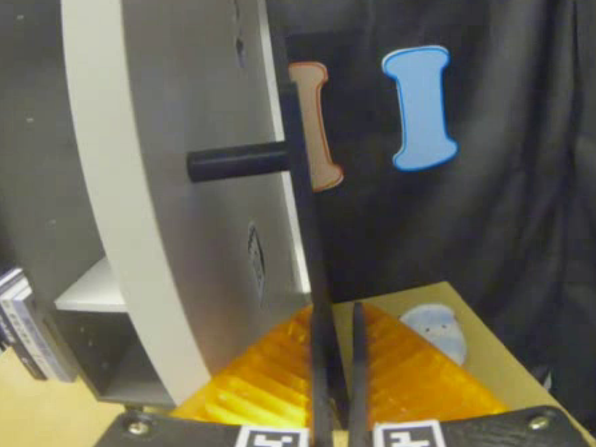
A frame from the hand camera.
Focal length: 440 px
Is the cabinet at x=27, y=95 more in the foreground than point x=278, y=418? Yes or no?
No.
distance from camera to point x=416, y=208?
About 102.9 cm.
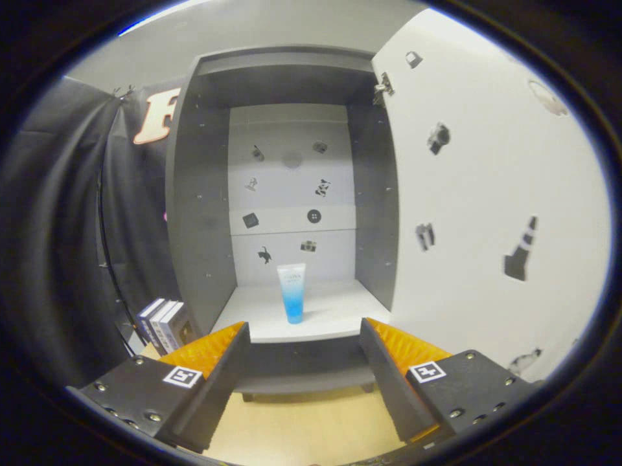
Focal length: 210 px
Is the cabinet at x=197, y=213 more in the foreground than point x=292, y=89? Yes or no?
Yes.
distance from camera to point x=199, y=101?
About 30.4 cm.
